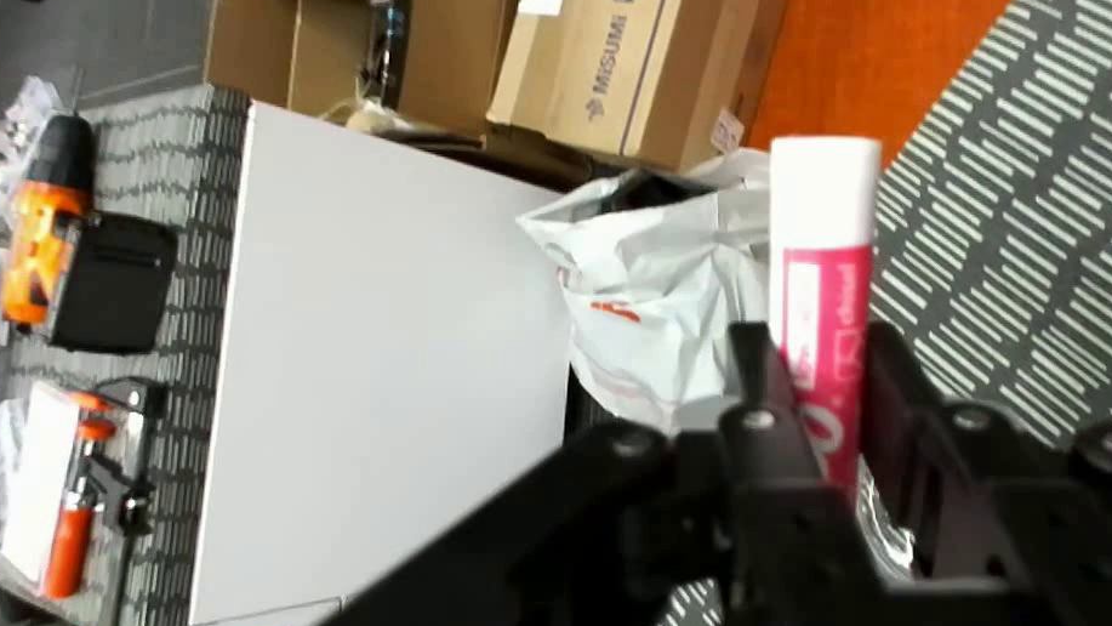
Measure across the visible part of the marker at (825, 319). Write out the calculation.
True size ≈ 1.6 cm
Edge pixels: (768, 319), (865, 320)
Size in pixels = √((865 - 768)² + (320 - 319)²) = 97 px
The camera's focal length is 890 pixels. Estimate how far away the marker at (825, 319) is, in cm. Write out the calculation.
Distance from the camera = focal length × true size / size in pixels = 890 × 1.6 / 97 = 14.7 cm
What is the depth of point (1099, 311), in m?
0.337
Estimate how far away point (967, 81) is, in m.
0.376
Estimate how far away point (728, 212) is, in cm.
89.1
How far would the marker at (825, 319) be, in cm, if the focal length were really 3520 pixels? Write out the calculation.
Distance from the camera = focal length × true size / size in pixels = 3520 × 1.6 / 97 = 58.1 cm
